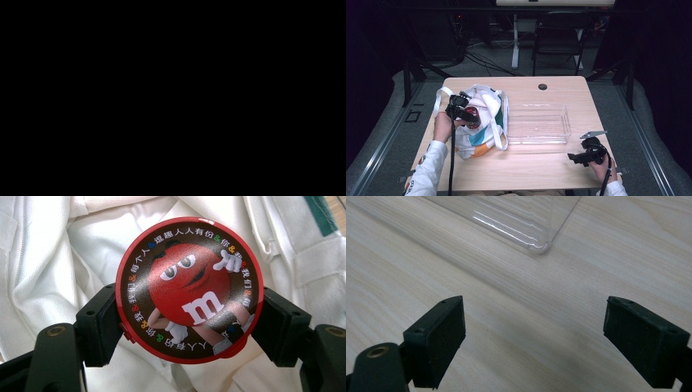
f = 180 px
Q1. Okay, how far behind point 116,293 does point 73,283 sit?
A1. 2.7 in

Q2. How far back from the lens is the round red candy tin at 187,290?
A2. 3.2 in

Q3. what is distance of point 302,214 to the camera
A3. 4.7 in

